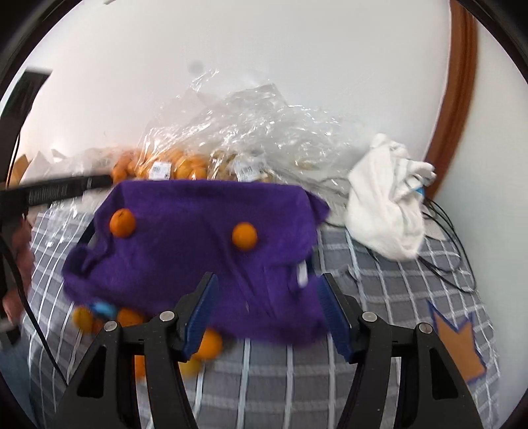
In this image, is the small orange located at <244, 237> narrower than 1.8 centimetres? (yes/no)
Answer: No
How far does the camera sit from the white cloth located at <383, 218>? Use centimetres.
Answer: Roughly 23.0 centimetres.
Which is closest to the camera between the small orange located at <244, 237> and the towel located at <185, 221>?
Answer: That would be the small orange.
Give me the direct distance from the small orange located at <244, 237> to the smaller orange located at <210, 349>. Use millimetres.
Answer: Around 134 millimetres.
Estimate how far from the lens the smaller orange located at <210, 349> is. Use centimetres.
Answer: Approximately 15.4 centimetres.
